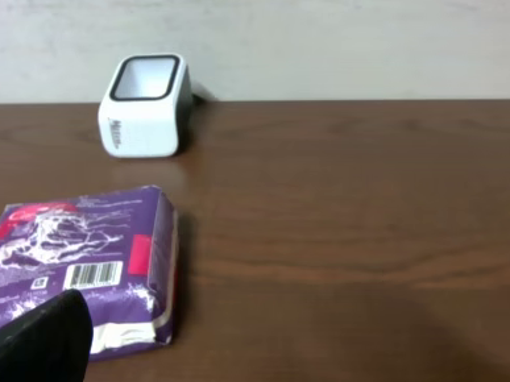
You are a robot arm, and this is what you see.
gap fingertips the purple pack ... 9.0 inches
